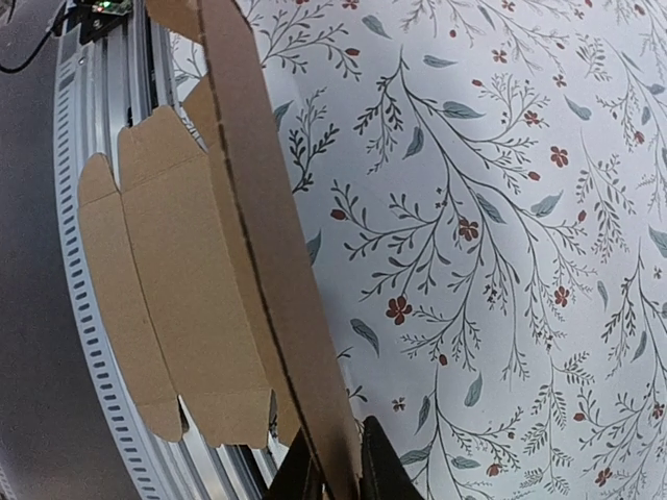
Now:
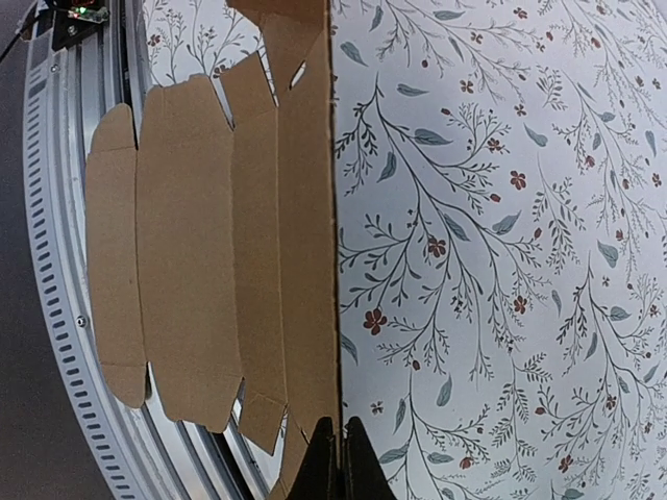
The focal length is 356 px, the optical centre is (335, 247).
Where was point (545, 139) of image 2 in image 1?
[588, 112]
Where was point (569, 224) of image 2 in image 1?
[617, 207]
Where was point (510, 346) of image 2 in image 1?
[548, 343]
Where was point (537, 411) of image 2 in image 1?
[576, 418]
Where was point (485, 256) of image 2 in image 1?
[522, 241]
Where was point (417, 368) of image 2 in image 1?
[444, 363]
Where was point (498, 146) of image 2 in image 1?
[536, 119]
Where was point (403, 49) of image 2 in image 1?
[429, 19]
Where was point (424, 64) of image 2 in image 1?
[452, 33]
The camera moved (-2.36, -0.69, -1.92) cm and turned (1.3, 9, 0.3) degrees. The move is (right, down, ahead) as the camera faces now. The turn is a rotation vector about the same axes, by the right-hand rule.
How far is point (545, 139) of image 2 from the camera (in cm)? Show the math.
Same point in image 1: (588, 112)
Lens distortion: too large to triangulate
Depth by eye: about 27.5 cm
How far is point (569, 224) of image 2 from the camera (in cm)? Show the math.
Same point in image 1: (617, 207)
Lens distortion: too large to triangulate
Depth by eye: about 27.0 cm
